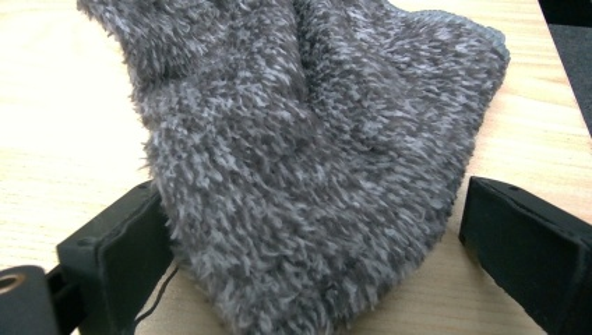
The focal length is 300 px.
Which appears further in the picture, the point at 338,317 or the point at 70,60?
the point at 70,60

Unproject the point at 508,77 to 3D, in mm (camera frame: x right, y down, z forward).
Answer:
(91, -38, 129)

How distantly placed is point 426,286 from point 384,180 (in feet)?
0.119

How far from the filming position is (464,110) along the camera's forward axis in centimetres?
10.0

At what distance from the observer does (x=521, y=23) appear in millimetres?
145

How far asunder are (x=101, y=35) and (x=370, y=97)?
0.130 m

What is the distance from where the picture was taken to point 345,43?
0.326ft

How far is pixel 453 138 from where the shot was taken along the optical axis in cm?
9.4

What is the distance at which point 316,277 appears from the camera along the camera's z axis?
0.068 metres

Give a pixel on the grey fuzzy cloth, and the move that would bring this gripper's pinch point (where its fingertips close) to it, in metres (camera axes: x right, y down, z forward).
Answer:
(314, 140), offset (-0.004, -0.014, -0.030)

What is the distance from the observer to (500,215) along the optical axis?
0.071 metres

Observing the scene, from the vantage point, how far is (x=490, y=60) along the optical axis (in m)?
0.106

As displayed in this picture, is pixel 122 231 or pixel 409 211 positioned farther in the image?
pixel 409 211

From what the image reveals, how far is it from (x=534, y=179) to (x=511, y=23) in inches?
3.38

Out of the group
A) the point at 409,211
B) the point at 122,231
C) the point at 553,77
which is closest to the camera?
the point at 122,231

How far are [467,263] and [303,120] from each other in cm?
6.7

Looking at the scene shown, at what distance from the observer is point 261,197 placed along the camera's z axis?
7.3 cm

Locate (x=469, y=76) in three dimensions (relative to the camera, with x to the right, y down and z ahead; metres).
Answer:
(0.060, -0.031, 0.103)
